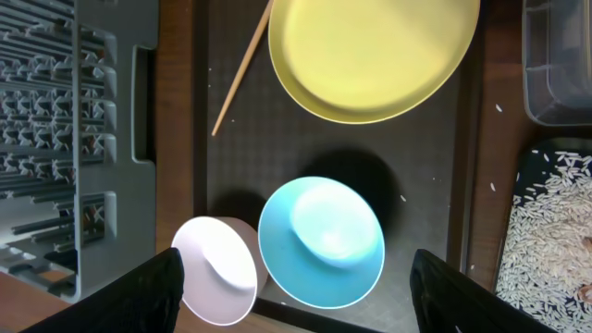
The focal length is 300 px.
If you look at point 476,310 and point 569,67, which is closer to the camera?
point 476,310

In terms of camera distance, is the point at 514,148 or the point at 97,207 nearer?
the point at 514,148

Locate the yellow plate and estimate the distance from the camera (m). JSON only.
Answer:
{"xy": [371, 46], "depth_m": 0.281}

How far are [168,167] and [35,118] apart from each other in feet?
0.926

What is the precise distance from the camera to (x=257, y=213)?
1.142ft

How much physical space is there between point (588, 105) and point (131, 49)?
1.488 ft

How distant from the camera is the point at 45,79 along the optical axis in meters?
0.487

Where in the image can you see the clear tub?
[560,64]

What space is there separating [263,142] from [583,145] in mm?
276

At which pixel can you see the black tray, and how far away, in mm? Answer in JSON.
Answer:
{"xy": [550, 230], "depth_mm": 233}

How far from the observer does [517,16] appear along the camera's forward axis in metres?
0.234

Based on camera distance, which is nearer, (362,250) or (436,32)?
(436,32)

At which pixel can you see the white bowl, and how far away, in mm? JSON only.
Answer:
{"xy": [215, 271], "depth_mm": 377}

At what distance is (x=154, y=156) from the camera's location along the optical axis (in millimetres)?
415

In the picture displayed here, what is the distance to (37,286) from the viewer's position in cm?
38.2

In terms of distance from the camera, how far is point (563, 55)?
0.219 metres

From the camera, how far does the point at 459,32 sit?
240 mm

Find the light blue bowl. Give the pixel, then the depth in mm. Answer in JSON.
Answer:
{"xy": [322, 242], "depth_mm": 314}

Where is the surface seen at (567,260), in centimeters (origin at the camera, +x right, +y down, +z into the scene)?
(21.1, 7.3, 23.0)

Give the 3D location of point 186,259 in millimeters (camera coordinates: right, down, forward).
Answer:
(-129, 114, 361)

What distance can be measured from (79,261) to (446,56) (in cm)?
43.3

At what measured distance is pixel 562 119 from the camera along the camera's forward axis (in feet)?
0.738
